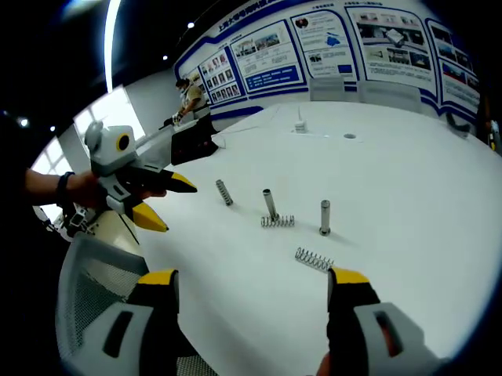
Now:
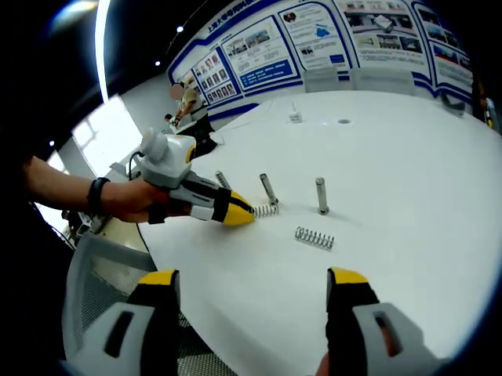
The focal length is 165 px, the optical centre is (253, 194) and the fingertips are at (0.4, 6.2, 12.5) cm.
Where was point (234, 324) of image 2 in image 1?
[229, 325]
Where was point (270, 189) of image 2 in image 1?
[272, 205]
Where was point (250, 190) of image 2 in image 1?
[251, 203]
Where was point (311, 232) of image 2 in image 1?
[312, 254]
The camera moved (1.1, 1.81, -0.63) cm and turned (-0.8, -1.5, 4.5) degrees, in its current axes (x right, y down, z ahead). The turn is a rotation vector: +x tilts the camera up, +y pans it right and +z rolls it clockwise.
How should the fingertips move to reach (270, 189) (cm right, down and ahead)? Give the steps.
Same point in image 1: (272, 205)
Lens distortion: small
With the camera's turn undone = (272, 205) rotated by (0.8, 1.5, -4.5) degrees = (277, 201)
Disparity in y = 201 - 189 = 12 px
Pixels from centre = 201 - 194 = 7 px
Depth = (focal length × move down - pixels from centre × move ahead) / disparity = (165 × 1.81 - 7 × (-0.63)) / 12 = (298.65 - (-4.41)) / 12 = 303.06 / 12 = 25.3 cm
Right of the camera = (x - centre x) × depth / focal length = (270 - 253) × 25.3 / 165 = 2.6 cm
Down from the camera = (y - centre y) × depth / focal length = (189 - 194) × 25.3 / 165 = -0.8 cm
Offset = (right, down, depth) - fingertips = (2.6, -0.8, 25.3) - (0.4, 6.2, 12.5) = (2.2, -7.0, 12.8) cm
Between the fingers? no
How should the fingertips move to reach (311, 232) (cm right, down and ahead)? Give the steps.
Same point in image 1: (312, 254)
Lens distortion: too large to triangulate
Estimated depth ≈ 19.8 cm
Right of the camera ≈ 7.4 cm
Down from the camera ≈ 4.9 cm
Offset = (right, down, depth) - fingertips = (7.4, 4.9, 19.8) - (0.4, 6.2, 12.5) = (7.0, -1.3, 7.3) cm
Between the fingers? no
